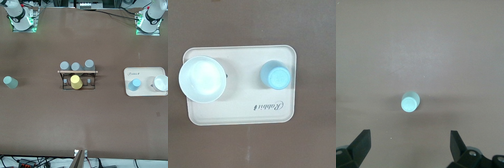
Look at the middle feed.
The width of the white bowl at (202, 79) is 12.0 centimeters.
